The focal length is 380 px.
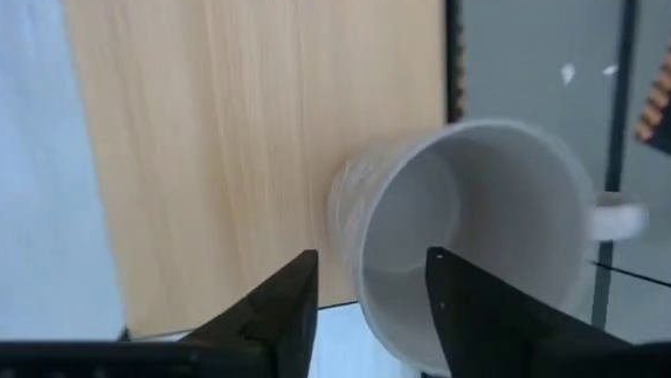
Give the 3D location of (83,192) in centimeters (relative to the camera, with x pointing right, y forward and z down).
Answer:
(-15.7, 23.3, 0.2)

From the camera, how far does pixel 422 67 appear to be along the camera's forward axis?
0.720 ft

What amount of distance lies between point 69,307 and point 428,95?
0.262 metres

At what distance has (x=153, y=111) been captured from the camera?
0.636ft

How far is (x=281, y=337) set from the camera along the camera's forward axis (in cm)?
6.2

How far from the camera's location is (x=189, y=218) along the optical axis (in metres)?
0.205

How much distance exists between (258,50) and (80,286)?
0.615 ft

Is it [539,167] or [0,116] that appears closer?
[539,167]

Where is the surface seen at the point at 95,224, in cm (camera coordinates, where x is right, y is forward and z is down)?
(-15.2, 23.7, 2.2)

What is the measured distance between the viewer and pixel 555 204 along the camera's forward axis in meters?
0.163

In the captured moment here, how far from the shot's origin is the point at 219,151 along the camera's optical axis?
0.203 metres

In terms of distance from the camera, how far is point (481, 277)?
0.270ft

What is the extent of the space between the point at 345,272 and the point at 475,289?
6.08 inches

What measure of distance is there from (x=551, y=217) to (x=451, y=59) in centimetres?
11.3

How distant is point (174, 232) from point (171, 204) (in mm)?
15

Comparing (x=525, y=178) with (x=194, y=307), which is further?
(x=194, y=307)

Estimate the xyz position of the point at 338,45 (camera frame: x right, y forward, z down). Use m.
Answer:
(0.002, 0.208, -0.079)

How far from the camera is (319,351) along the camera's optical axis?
281mm

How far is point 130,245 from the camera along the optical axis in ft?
0.656

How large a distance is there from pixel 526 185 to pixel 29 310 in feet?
0.982

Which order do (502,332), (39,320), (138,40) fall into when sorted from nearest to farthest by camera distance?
(502,332) < (138,40) < (39,320)

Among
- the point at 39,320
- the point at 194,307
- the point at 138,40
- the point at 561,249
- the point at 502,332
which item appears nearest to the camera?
the point at 502,332
